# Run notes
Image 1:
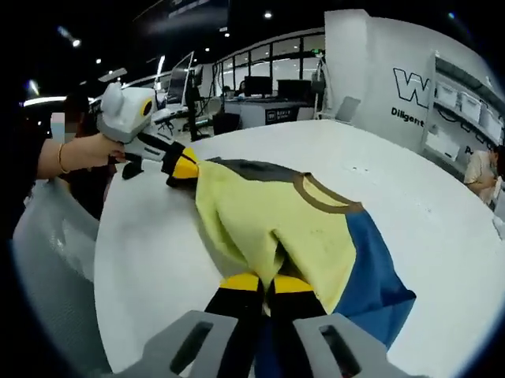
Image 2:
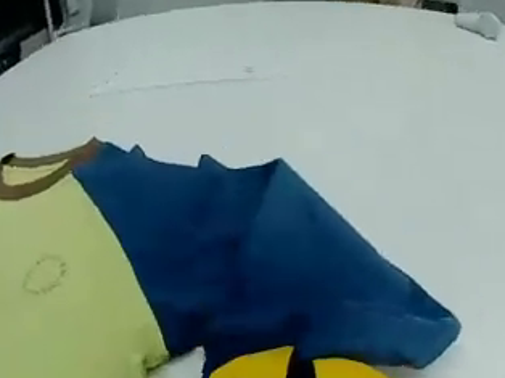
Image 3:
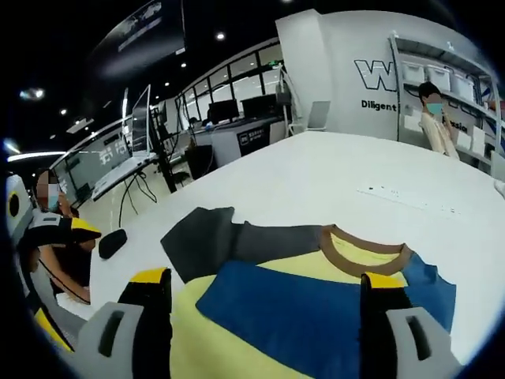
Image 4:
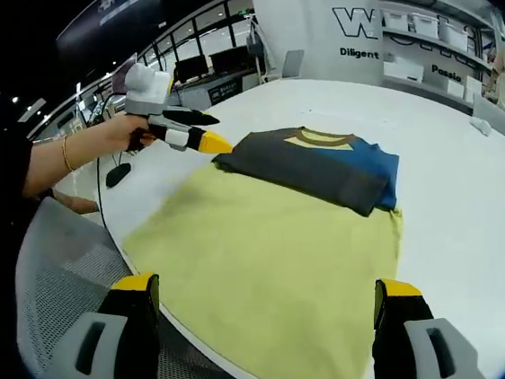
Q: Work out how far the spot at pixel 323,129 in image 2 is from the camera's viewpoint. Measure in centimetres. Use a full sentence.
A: The image puts the spot at pixel 323,129 in image 2 at a depth of 29 cm.
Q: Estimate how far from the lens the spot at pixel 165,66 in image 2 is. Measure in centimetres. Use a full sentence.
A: The camera is separated from the spot at pixel 165,66 in image 2 by 46 cm.
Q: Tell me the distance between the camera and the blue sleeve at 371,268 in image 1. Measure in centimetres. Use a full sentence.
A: The camera depth at the blue sleeve at 371,268 in image 1 is 15 cm.
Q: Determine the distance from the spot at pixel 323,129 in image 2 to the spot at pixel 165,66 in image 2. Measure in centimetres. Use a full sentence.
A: Between the spot at pixel 323,129 in image 2 and the spot at pixel 165,66 in image 2, the distance is 29 cm.
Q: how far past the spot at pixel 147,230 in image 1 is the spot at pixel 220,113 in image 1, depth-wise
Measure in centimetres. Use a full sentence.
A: The depth of the spot at pixel 220,113 in image 1 exceeds that of the spot at pixel 147,230 in image 1 by 226 cm.
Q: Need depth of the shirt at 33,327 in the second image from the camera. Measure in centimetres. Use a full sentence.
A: The distance from the camera to the shirt at 33,327 in the second image is 15 cm.
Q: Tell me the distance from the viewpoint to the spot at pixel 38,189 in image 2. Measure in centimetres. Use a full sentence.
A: In camera coordinates, the spot at pixel 38,189 in image 2 has a depth of 25 cm.
